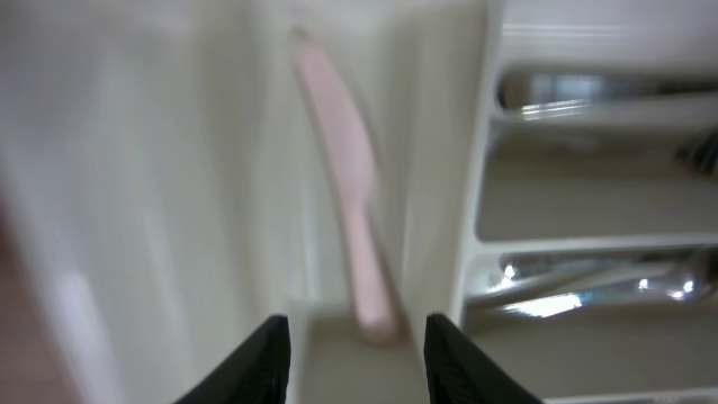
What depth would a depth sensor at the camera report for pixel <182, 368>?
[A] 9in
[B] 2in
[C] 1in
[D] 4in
A
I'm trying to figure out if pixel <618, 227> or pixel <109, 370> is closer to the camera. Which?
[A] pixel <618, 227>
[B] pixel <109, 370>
A
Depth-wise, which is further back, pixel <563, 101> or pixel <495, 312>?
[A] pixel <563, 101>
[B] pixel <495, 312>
B
